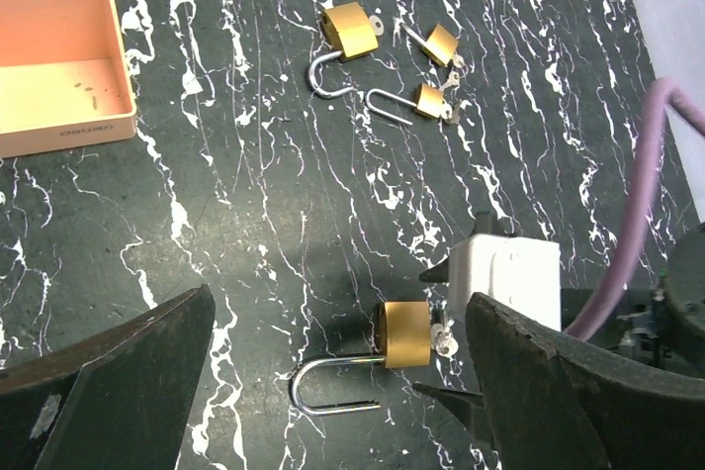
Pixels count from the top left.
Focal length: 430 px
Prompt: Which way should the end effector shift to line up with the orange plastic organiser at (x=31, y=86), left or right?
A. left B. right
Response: A.

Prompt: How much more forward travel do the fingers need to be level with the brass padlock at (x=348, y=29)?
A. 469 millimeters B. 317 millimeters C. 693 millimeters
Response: B.

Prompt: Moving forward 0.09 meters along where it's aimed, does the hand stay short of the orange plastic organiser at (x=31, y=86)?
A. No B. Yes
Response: B.

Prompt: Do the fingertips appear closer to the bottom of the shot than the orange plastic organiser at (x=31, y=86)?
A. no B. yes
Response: B.

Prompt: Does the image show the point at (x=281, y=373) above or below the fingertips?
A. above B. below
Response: B.

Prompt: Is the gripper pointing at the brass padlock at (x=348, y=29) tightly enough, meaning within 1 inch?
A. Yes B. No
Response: B.

